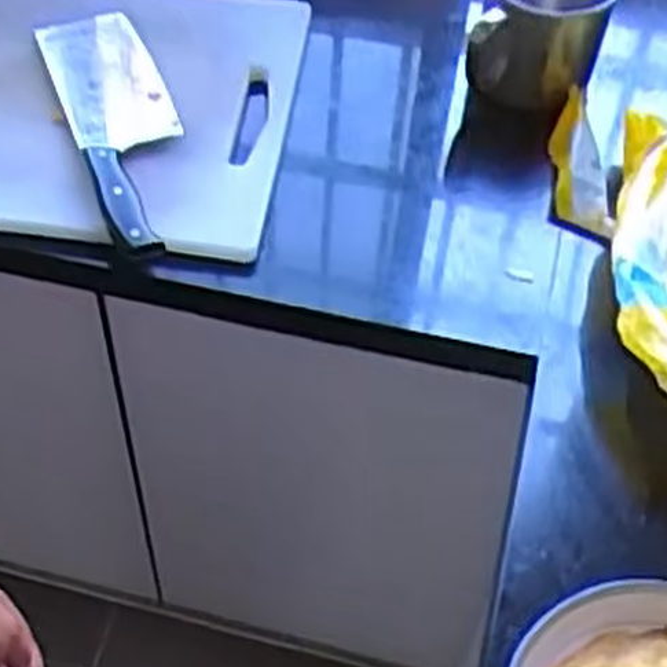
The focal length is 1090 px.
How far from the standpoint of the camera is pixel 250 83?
937mm

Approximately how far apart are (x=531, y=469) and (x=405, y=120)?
13.48 inches

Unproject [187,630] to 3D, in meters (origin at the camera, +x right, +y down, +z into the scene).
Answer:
(-0.194, 0.399, 1.424)

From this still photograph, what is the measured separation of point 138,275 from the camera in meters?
0.83

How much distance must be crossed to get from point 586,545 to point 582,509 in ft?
0.09

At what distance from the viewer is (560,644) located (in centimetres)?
64.9

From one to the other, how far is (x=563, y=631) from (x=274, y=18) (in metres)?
0.58

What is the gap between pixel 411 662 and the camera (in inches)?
53.34

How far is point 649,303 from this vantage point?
77.5cm

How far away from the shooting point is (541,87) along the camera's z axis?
94.7cm

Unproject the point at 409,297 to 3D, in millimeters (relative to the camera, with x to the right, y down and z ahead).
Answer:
(54, -24, 837)

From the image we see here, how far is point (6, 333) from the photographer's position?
3.131 feet

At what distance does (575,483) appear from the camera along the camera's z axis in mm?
741

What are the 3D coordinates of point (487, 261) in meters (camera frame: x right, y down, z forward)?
(0.116, -0.052, 0.878)

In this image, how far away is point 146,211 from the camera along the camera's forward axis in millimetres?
826
